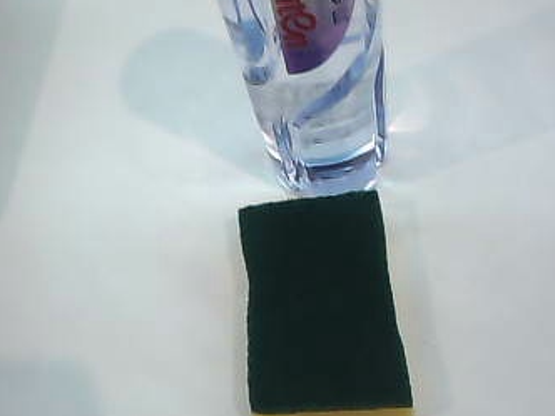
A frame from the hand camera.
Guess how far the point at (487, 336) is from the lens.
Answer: 36.4 centimetres
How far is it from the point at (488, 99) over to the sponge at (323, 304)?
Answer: 15.1 centimetres
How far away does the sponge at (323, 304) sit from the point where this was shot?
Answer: 35.1 centimetres
